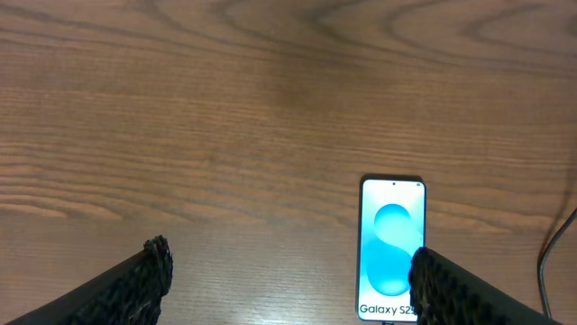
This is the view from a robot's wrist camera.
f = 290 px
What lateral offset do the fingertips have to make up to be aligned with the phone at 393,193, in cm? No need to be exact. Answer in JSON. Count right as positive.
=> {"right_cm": 12}
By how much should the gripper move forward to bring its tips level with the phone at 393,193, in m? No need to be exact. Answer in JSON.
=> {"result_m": 0.21}
